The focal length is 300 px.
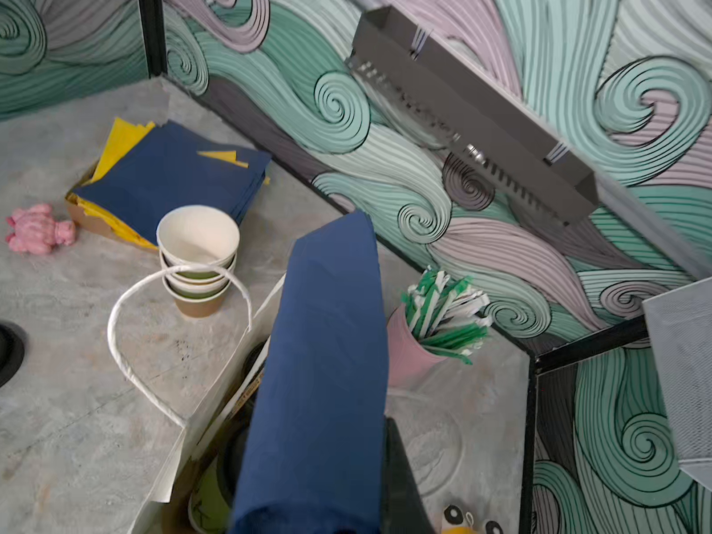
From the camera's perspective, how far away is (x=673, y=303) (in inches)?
18.35

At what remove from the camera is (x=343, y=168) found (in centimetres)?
72.0

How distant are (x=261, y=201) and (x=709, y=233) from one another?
81.9 cm

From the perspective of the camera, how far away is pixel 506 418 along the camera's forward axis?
62.4 centimetres

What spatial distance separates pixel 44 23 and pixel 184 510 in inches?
33.14

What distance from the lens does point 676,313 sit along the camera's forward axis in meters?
0.454

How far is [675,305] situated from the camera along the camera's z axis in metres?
0.460

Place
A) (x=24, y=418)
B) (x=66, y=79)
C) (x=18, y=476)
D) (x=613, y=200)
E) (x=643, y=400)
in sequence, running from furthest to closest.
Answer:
(x=66, y=79) > (x=643, y=400) > (x=613, y=200) > (x=24, y=418) > (x=18, y=476)

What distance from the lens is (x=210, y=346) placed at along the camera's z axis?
0.488 metres

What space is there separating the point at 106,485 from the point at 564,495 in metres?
0.739

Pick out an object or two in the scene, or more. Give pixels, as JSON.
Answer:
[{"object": "folded navy napkin", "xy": [324, 369]}]

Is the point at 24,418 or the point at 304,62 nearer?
the point at 24,418

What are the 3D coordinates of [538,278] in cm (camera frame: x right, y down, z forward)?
(41.7, 2.4, 65.9)

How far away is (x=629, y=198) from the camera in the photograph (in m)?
0.456

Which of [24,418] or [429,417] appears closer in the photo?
[24,418]

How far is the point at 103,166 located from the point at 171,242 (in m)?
0.262

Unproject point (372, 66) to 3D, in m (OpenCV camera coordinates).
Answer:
(0.024, -0.261, 0.412)

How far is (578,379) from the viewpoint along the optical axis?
66.7 centimetres
